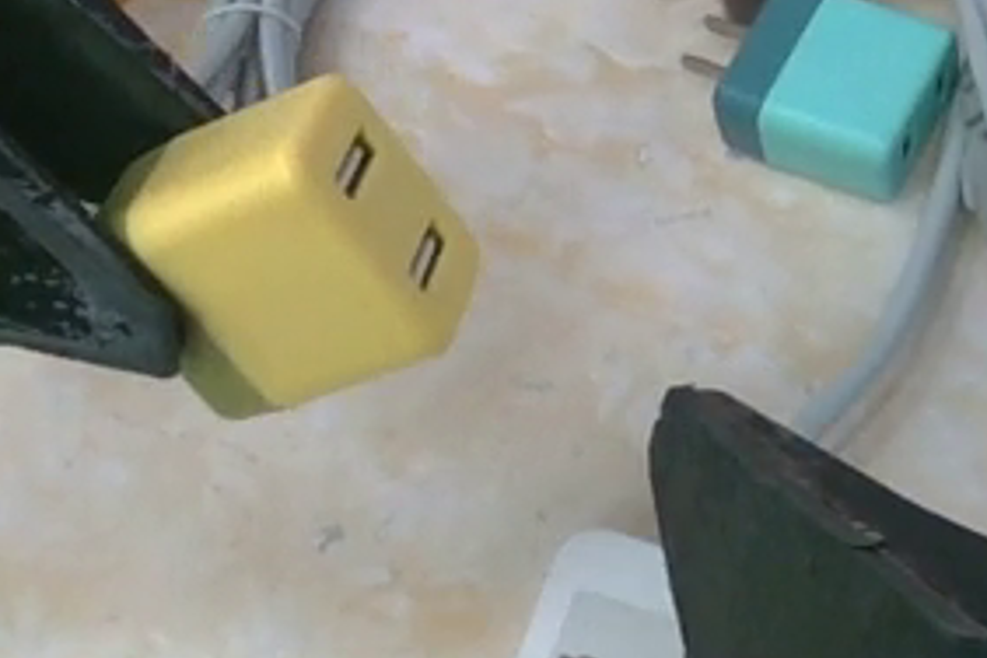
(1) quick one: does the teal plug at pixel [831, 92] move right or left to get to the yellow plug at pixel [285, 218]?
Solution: left
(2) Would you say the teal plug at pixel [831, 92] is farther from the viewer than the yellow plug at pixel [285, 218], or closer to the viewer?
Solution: farther
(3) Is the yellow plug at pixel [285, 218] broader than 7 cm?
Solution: nope
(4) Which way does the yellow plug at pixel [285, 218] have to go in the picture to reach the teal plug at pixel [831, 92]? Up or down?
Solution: up
